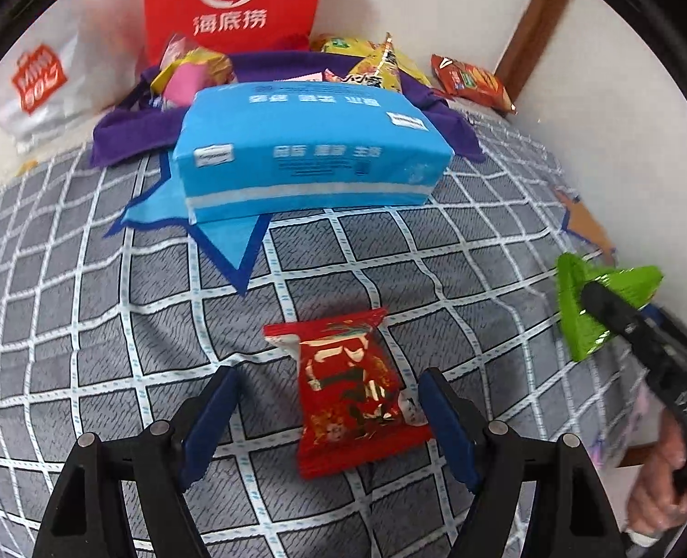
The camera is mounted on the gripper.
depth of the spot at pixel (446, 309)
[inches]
5.8 in

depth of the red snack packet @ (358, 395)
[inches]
3.8 in

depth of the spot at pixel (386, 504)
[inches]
3.6 in

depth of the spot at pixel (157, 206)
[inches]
5.9 in

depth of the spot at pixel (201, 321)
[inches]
4.7 in

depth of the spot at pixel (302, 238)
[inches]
6.2 in

